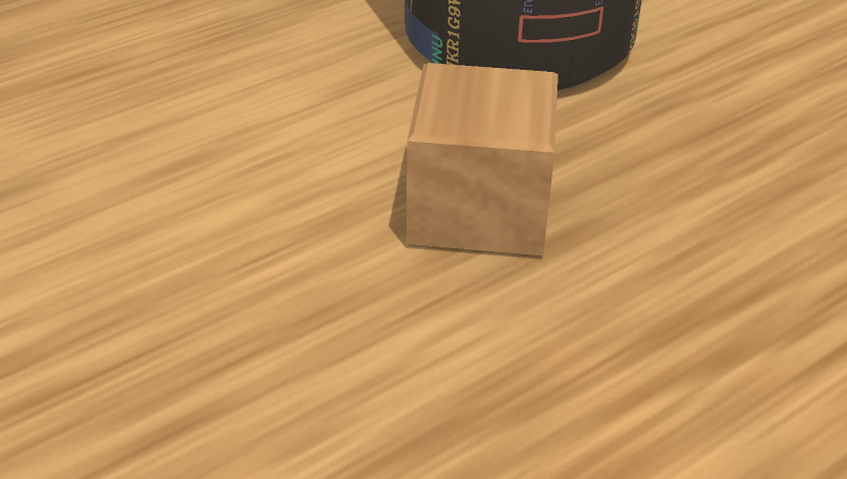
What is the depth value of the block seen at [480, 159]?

Roughly 0.261 metres.

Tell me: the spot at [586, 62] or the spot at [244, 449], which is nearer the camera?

The spot at [244, 449].

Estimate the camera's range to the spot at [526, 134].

Roughly 0.260 metres.

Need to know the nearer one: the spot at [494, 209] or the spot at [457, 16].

The spot at [494, 209].

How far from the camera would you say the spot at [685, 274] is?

Roughly 0.275 metres.

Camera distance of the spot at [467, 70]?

Roughly 0.281 metres.

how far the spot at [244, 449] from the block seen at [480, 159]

Roughly 0.084 metres.

